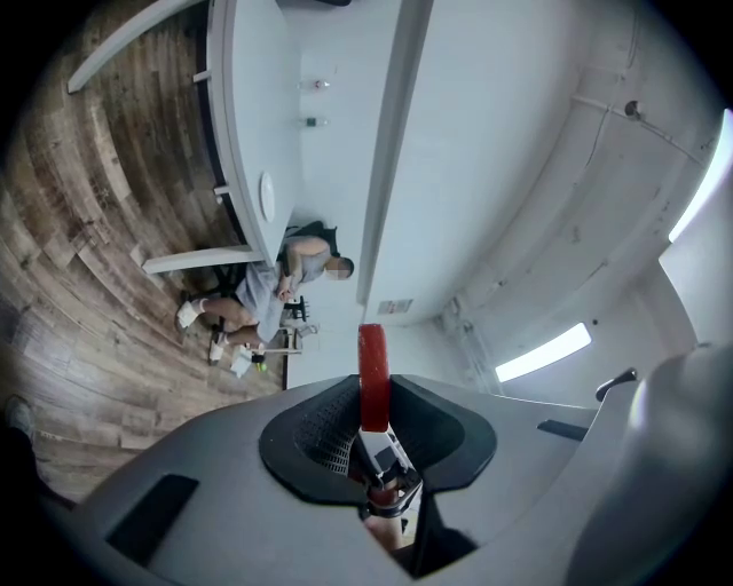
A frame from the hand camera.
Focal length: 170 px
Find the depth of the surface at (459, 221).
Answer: 1.6 metres
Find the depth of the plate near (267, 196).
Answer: 0.5 metres
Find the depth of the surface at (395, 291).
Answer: 2.4 metres
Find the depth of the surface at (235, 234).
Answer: 1.4 metres
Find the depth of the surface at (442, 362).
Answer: 3.0 metres
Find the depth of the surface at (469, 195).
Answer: 1.4 metres
